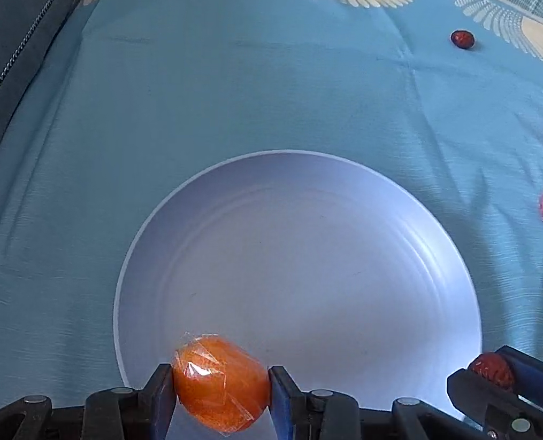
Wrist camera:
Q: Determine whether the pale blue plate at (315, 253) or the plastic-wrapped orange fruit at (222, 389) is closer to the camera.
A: The plastic-wrapped orange fruit
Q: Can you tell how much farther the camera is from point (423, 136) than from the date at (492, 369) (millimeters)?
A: 166 millimeters
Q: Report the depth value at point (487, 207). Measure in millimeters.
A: 277 millimeters
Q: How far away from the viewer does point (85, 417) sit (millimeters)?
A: 75 millimeters
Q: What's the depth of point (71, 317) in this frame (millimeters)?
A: 185 millimeters
